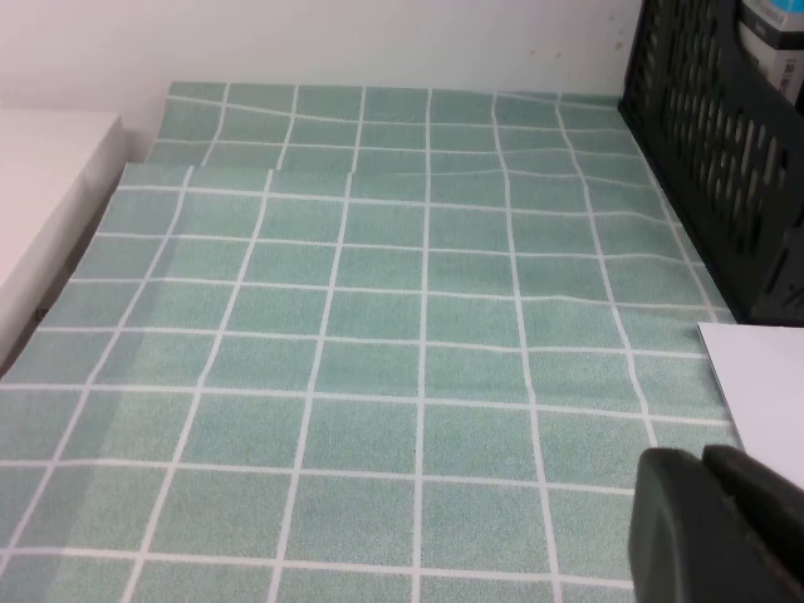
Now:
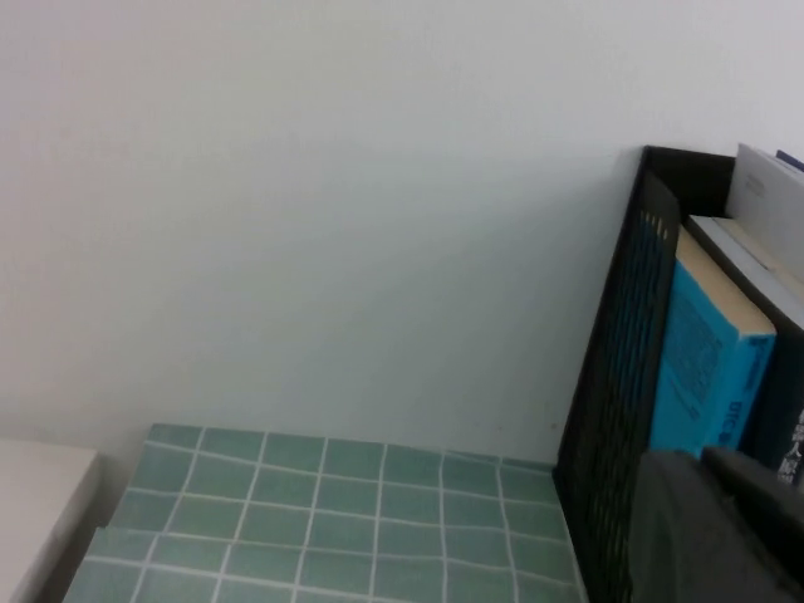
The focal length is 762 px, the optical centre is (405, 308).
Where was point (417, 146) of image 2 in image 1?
out of view
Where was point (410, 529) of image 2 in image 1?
[464, 155]
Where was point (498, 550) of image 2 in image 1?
[563, 165]
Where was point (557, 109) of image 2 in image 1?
out of view
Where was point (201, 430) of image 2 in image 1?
[226, 86]
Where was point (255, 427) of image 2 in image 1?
[285, 82]
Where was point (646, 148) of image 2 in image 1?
out of view
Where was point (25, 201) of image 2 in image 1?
out of view
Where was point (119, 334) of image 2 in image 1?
out of view
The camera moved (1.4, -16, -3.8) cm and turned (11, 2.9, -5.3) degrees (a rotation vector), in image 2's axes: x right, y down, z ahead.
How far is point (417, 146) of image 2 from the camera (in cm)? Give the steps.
In image 1: out of view, so can't triangulate
Depth by eye ≈ 50.3 cm
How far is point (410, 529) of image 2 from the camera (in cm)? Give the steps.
In image 1: (464, 155)
Lens distortion: small
Corrected for the turn = (464, 155) rotated by (-11, -2.9, 5.3) degrees = (431, 308)
Disparity in y = 308 - 529 = -221 px
Pixels from centre = 308 - 308 = 0 px
Depth = (focal length * move down - pixels from centre * move ahead) / disparity = (762 * (-16) - 0 * (-3.8)) / (-221) = (-12192 - 0) / (-221) = -12192 / (-221) = 55.2 cm
